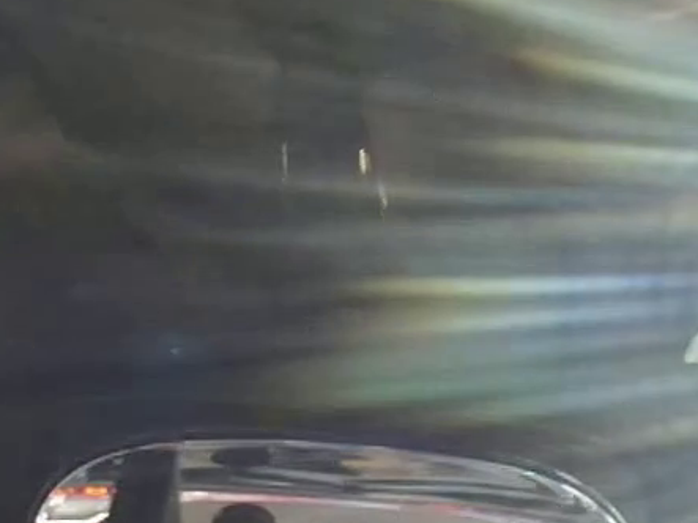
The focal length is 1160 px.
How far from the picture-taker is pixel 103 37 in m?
0.227

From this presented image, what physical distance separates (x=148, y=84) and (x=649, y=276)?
4.78 inches

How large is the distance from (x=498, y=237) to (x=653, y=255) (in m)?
0.036

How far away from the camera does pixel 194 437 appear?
25.0 centimetres

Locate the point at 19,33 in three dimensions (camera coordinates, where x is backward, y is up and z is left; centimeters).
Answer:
(-22.6, 4.4, 6.4)

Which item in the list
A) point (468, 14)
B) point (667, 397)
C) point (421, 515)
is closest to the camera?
point (468, 14)

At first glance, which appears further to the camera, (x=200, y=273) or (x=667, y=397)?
(x=667, y=397)

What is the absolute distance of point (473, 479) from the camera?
10.01 inches

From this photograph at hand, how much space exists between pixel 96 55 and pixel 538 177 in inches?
3.76

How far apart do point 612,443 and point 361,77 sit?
0.129 m

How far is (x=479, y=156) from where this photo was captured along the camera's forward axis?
0.249 m

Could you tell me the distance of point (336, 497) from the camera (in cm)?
24.8

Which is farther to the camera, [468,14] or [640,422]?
[640,422]

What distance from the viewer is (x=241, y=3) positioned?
225 millimetres

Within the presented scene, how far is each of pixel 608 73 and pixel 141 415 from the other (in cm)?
14.3

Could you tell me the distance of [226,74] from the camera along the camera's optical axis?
23.4 cm

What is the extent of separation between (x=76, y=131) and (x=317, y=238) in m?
0.058

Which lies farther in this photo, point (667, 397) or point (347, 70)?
point (667, 397)

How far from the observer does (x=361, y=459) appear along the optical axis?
9.95 inches

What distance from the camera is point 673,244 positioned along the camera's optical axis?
266mm

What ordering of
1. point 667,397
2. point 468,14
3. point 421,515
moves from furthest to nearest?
1. point 667,397
2. point 421,515
3. point 468,14

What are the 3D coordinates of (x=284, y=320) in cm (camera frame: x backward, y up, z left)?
(-27.6, -1.4, 1.6)

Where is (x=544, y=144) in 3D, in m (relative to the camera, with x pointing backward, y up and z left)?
(-0.248, 0.024, -0.040)
